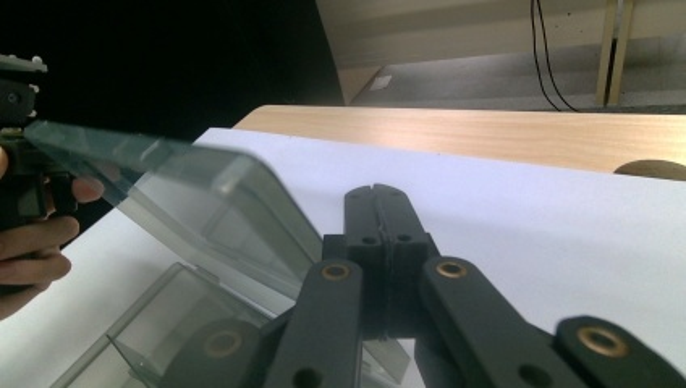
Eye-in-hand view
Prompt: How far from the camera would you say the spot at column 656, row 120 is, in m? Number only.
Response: 0.293

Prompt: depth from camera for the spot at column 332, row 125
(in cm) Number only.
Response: 47.8

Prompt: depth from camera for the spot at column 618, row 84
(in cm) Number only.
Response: 122.4

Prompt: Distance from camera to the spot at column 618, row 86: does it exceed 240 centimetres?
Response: no

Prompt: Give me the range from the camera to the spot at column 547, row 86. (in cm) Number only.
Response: 146.4

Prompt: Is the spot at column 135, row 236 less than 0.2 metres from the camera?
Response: no

